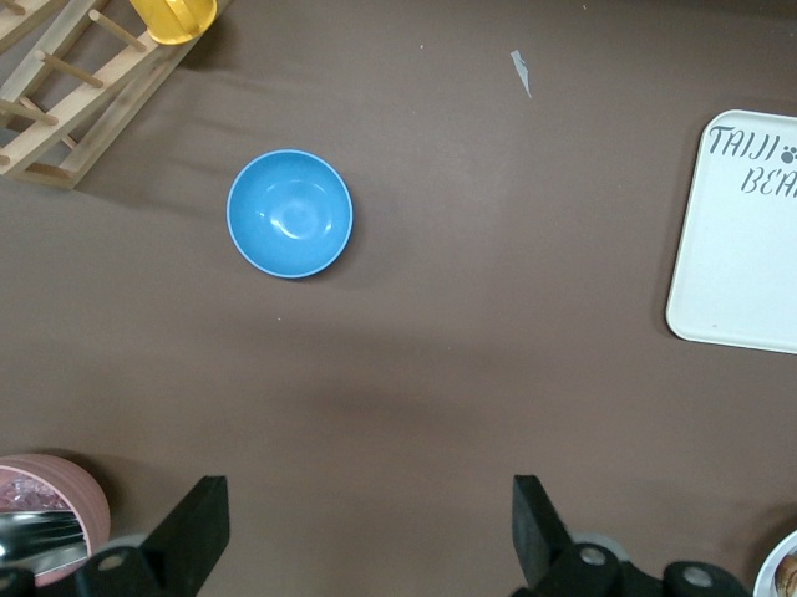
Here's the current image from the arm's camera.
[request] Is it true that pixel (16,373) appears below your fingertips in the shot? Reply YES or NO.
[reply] NO.
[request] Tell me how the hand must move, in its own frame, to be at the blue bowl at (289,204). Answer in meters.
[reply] 0.119 left, then 0.141 up, then 0.397 forward
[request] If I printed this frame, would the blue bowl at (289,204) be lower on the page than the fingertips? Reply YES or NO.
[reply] NO.
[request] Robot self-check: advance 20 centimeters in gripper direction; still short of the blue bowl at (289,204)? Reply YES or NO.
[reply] YES.
